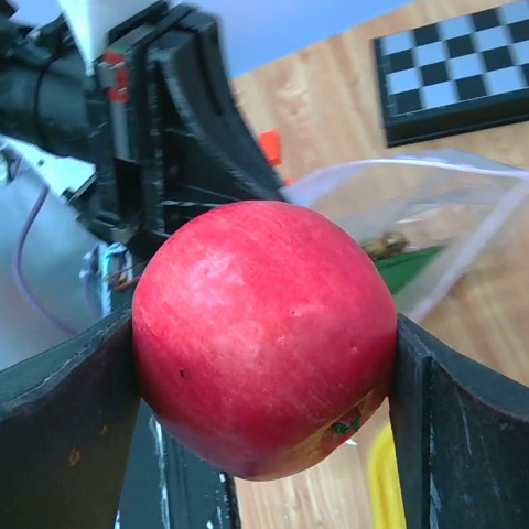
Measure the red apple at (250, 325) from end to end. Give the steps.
Physical size ≈ 6.8 cm
Edges: (166, 241), (355, 430)
Size in the image = √((355 - 166)² + (430 - 241)²) = 267 px
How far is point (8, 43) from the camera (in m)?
0.210
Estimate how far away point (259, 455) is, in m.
0.112
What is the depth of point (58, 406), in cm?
8.9
